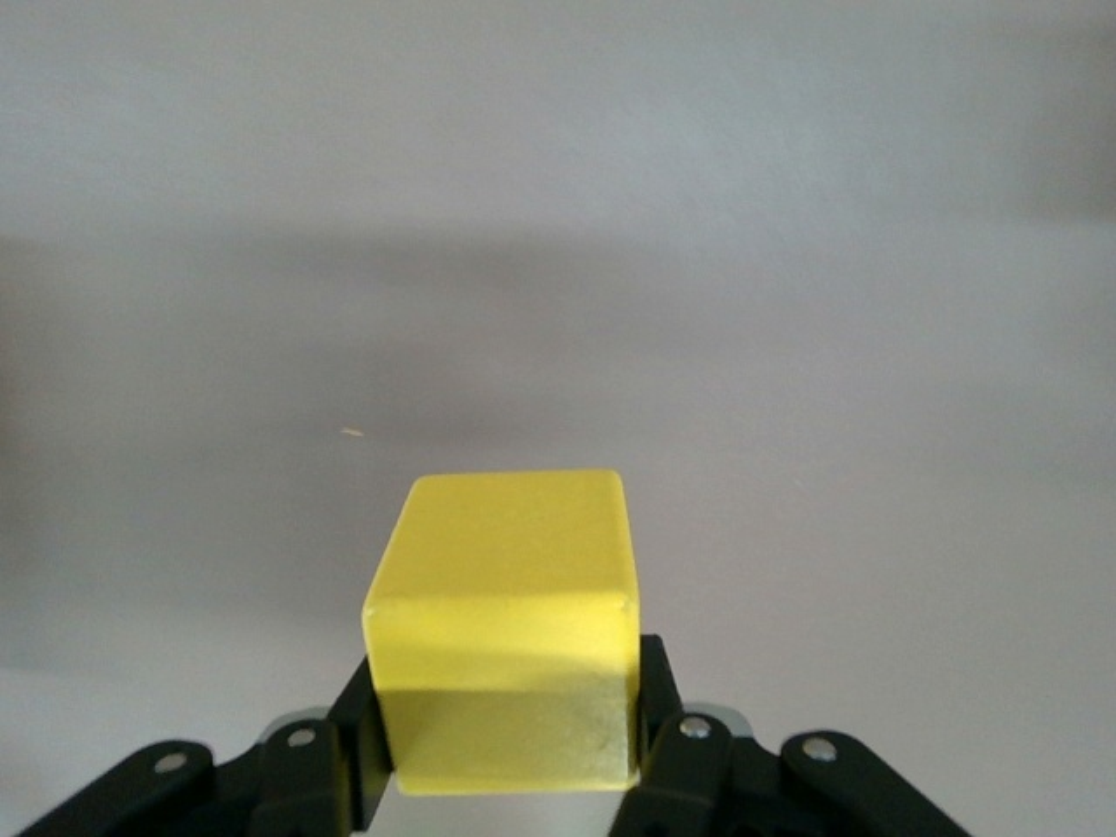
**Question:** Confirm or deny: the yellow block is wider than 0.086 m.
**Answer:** no

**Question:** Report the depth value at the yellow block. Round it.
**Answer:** 0.12 m

